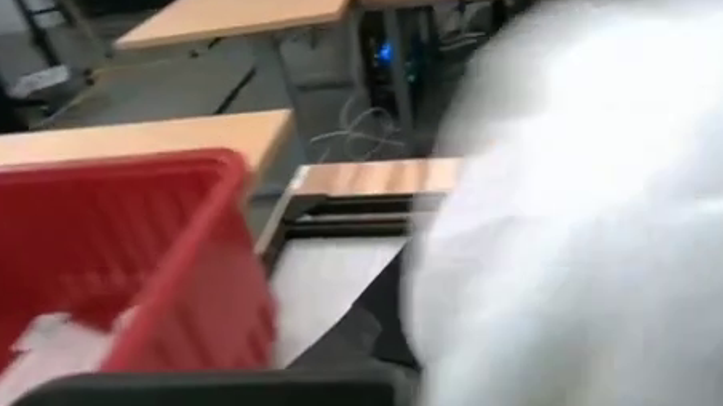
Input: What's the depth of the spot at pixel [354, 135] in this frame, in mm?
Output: About 2344 millimeters.
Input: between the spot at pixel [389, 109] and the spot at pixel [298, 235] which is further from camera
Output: The spot at pixel [389, 109] is the more distant one.
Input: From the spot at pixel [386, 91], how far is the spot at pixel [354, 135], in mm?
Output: I get 280 millimeters.
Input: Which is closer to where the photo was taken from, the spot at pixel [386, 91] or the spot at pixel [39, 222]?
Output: The nearer one is the spot at pixel [39, 222].
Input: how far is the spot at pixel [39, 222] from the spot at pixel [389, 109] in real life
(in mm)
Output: That's roughly 2003 millimeters.
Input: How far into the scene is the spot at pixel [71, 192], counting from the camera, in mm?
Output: Roughly 538 millimeters from the viewpoint.
